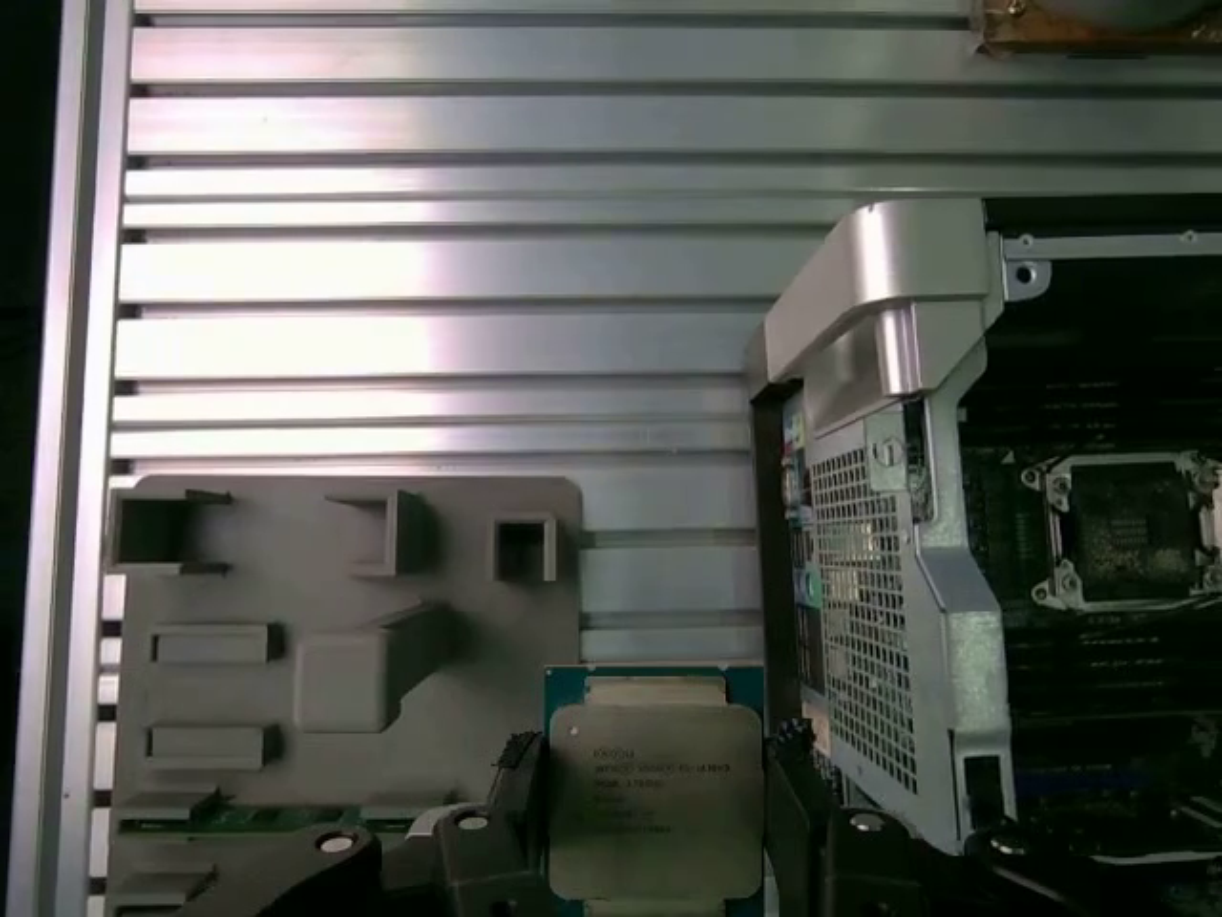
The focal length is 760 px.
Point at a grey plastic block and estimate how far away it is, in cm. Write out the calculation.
Position in the image: (180, 644)
Edges: (151, 644), (272, 644)
Size in pixels = 272 − 151 = 121 px
Physical size ≈ 5.7 cm
Distance from the camera = focal length × physical size / size in pixels = 760 × 5.7 / 121 = 35.8 cm
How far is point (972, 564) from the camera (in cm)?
21.9
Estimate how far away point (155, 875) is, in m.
0.34
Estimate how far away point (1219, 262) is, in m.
0.23
